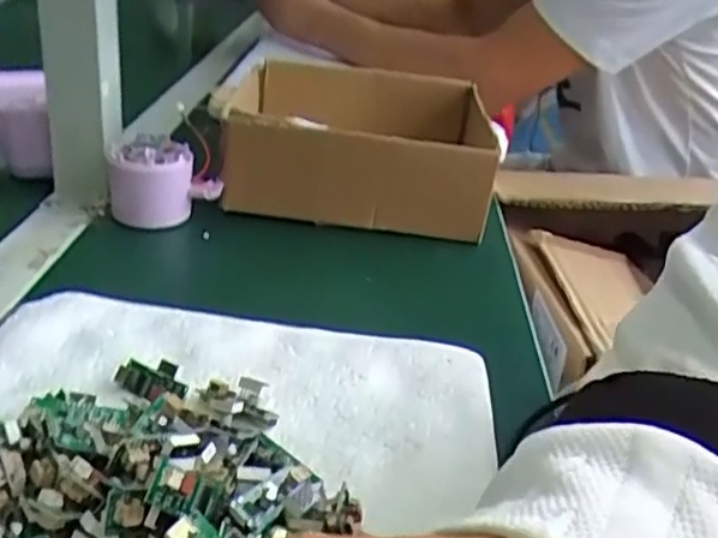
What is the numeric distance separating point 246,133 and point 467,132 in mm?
223

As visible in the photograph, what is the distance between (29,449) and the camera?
28.6 centimetres

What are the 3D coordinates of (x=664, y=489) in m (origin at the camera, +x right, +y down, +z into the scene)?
(0.069, 0.050, 0.173)

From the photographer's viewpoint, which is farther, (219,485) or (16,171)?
(16,171)

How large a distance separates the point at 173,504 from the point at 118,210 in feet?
1.017

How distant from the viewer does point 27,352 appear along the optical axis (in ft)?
1.226

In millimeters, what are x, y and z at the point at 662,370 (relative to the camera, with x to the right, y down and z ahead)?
(83, 28, 210)

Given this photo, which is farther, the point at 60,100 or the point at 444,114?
the point at 444,114

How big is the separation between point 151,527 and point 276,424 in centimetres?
8.7

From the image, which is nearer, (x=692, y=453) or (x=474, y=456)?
(x=692, y=453)

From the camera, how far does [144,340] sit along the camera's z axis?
1.291 ft

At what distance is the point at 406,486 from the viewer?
319mm

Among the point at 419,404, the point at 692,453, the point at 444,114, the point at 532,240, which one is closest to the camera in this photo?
the point at 692,453

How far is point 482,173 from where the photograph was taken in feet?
1.712

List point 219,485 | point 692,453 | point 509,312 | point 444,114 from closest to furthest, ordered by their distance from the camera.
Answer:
point 692,453
point 219,485
point 509,312
point 444,114

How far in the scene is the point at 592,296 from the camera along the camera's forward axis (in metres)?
0.529

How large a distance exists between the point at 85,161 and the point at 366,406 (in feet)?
0.979

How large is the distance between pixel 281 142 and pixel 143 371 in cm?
22.4

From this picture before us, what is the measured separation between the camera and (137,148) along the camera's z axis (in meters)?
0.506

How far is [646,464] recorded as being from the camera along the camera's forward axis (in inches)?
7.00

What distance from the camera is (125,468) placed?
27.5 cm

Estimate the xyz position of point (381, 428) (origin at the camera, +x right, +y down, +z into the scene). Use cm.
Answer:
(1.0, 7.3, 35.0)

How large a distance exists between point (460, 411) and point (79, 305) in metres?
0.207
